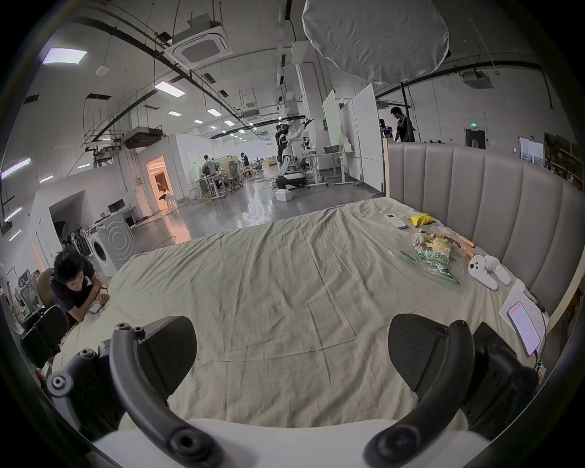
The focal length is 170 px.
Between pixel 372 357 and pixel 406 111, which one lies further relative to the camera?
pixel 406 111

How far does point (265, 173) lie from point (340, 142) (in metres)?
3.840

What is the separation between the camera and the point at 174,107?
15.102ft

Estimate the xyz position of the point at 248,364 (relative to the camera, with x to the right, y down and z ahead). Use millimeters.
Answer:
(-92, 273, 289)

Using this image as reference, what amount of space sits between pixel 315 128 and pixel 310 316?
581.7 centimetres

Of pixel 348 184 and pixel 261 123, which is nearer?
pixel 348 184

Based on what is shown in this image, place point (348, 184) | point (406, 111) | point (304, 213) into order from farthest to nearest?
point (348, 184)
point (304, 213)
point (406, 111)

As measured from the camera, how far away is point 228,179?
570.6 centimetres

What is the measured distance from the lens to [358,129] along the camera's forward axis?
2.729 meters

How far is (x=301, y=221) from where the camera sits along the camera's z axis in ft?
3.002

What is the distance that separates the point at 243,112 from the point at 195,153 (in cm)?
276.1

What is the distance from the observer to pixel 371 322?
1.086ft

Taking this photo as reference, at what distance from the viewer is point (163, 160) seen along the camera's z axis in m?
5.400

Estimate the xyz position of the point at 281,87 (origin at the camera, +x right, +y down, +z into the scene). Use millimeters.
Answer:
(-446, -5900, 5335)

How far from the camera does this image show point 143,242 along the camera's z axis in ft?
9.837

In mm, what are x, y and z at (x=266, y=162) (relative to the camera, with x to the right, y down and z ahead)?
(-1047, -2877, 6546)

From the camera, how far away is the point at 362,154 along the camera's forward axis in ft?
9.642

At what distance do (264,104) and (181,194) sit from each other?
5.189m

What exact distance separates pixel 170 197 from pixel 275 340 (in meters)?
6.969

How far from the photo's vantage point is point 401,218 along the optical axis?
709 mm

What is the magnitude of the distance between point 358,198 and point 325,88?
4.685 metres

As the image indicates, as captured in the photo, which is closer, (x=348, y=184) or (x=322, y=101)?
(x=348, y=184)

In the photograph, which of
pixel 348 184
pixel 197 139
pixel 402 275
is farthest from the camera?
pixel 197 139
